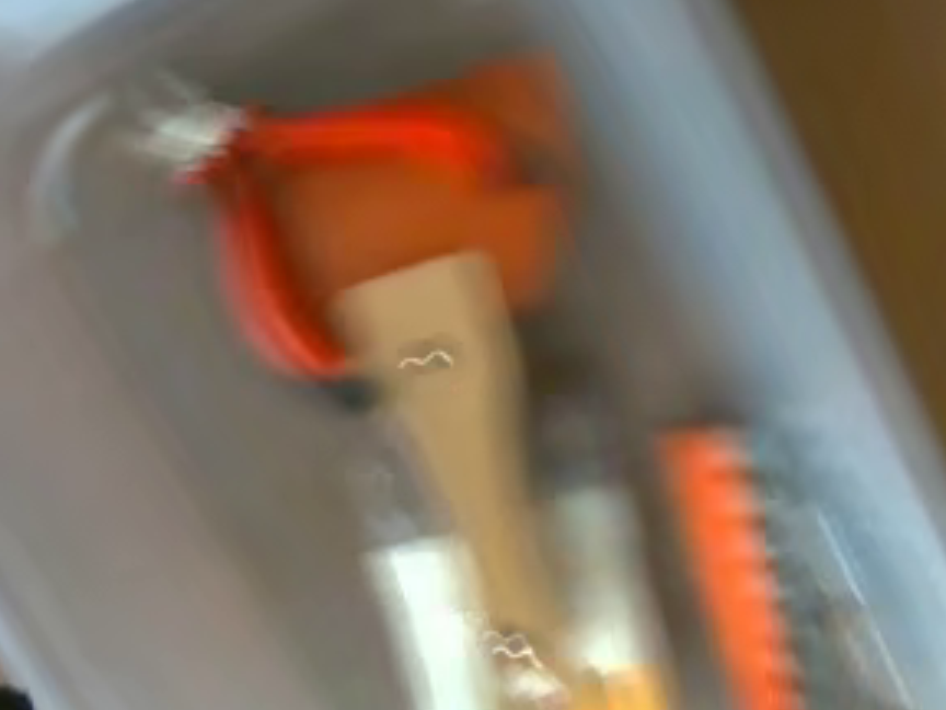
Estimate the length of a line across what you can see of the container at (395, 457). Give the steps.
Actual span ≈ 28.5 cm
Opposite edges: (2, 660), (828, 234)
Span in the image = sqrt((828 - 2)^2 + (660 - 234)^2) = 929 px
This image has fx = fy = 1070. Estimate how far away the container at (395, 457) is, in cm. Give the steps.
Distance from the camera = focal length * actual span / span in the image = 1070 * 28.5 / 929 = 32.8 cm
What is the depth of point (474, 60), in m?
0.313
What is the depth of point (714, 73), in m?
0.317
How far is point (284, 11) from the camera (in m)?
0.308
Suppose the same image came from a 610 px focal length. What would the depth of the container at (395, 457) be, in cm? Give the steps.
Distance from the camera = focal length * actual span / span in the image = 610 * 28.5 / 929 = 18.7 cm
